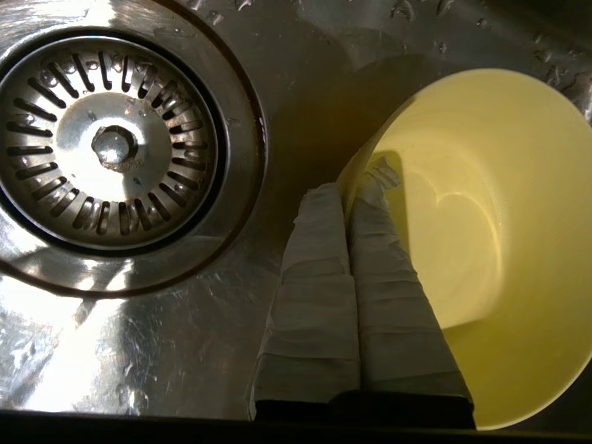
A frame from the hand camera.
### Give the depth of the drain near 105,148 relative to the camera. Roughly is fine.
Around 6 in.

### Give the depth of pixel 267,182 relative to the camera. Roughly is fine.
Around 7 in.

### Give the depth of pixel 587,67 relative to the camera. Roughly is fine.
Around 9 in.

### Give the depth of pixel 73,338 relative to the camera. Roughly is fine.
Around 7 in.

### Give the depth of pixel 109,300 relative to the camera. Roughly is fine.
Around 7 in.

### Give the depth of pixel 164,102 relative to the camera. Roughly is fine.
Around 7 in.

